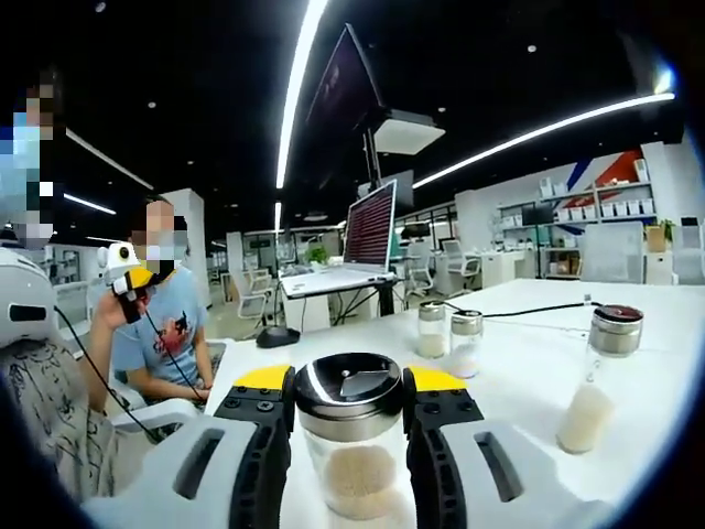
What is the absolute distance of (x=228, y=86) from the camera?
169.1cm

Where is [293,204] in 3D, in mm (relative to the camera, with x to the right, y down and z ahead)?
(-1349, -1374, 5229)

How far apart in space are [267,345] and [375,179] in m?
0.60

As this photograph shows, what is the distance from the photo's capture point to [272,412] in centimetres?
6.3

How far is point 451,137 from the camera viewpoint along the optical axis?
3222 mm

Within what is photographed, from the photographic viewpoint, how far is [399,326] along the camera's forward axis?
529 millimetres

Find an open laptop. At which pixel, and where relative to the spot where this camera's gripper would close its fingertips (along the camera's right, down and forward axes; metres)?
[369, 225], offset (0.045, -0.167, 0.556)

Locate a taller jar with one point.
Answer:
(600, 375)

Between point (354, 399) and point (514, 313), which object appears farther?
point (514, 313)

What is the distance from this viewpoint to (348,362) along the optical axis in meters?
0.11

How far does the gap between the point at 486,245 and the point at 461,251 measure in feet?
5.78

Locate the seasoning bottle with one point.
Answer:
(349, 468)

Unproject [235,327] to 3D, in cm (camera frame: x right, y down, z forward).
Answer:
(-160.8, 90.8, 284.6)

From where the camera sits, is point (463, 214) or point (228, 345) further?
point (463, 214)

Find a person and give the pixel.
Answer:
[164,324]

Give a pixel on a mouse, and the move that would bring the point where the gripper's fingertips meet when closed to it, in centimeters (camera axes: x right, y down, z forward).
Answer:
(275, 336), offset (-17.3, 10.4, 33.6)

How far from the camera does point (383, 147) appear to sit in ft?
10.62

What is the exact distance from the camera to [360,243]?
73.1 cm

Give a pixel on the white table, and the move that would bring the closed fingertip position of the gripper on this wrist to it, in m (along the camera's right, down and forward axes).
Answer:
[517, 363], offset (0.236, 0.094, 0.127)

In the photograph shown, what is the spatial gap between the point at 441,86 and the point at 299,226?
13.407 ft

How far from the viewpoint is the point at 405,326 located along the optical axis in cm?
51.9

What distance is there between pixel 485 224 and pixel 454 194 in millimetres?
1141

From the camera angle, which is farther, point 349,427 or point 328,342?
point 328,342
